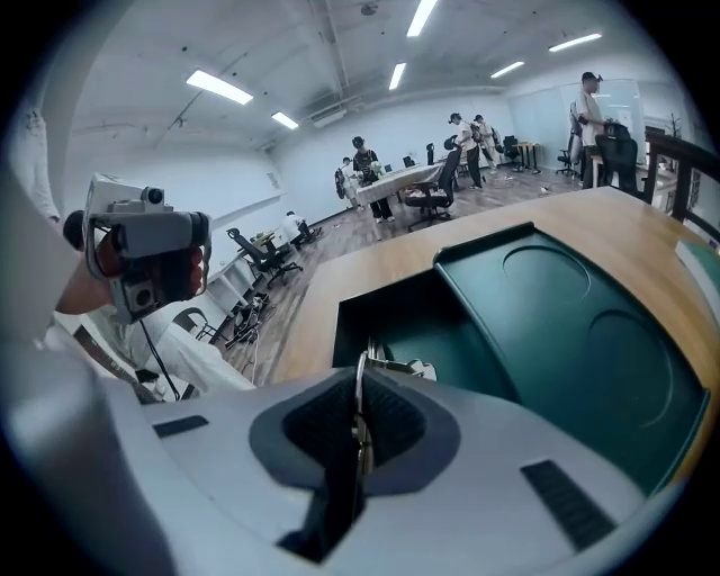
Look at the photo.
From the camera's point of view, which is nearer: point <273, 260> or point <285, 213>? Point <273, 260>.
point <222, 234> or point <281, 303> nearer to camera Point <281, 303>.
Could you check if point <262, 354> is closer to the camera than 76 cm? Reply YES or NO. NO.
